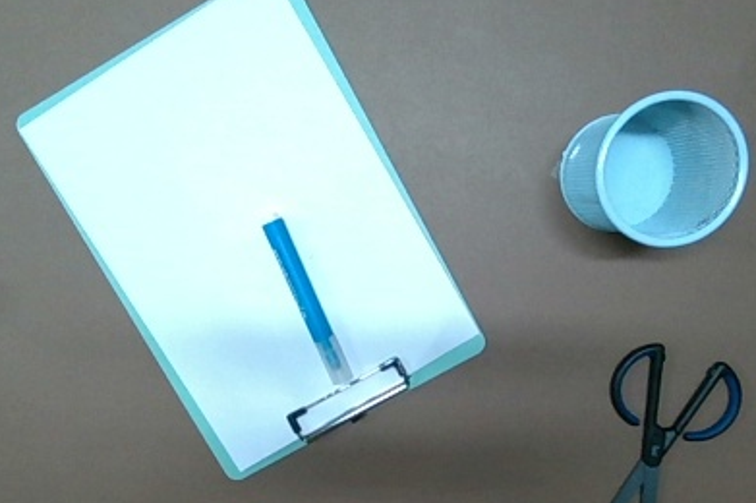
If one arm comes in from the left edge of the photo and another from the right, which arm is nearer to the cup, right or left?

right

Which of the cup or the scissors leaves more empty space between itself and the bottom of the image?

the cup

